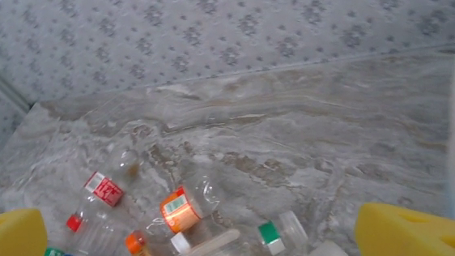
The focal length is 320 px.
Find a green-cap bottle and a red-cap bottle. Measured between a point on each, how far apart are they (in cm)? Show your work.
Green-cap bottle: at (270, 232), depth ~ 36.9 cm
Red-cap bottle: at (98, 196), depth ~ 51.0 cm
Gap in the image plane ~ 24.5 cm
Depth gap = 51.0 - 36.9 = 14.1 cm
Distance = sqrt(gap in the image plane**2 + depth gap**2) = sqrt(24.5**2 + 14.1**2) = 28.3 cm
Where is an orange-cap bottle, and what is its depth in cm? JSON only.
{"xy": [177, 207], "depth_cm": 43.2}
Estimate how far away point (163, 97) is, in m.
0.703
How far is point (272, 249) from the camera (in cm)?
37.7
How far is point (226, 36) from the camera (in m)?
0.619
